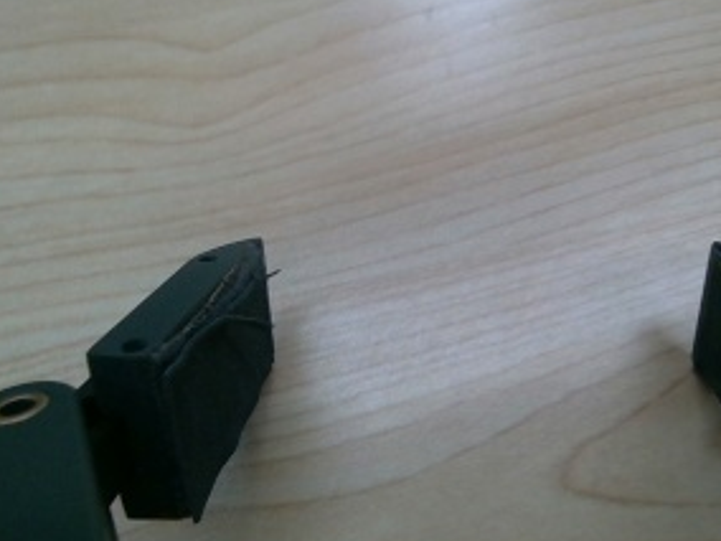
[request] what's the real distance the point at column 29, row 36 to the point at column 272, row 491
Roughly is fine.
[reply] 134 millimeters.
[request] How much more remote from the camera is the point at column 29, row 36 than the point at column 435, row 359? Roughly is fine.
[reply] 52 millimeters.
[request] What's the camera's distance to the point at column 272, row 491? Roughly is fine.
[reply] 95 millimeters.
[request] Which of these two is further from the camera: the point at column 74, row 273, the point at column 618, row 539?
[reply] The point at column 74, row 273.
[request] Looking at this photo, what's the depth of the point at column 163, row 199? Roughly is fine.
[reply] 125 millimeters.
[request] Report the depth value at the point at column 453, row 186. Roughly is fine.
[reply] 118 millimeters.
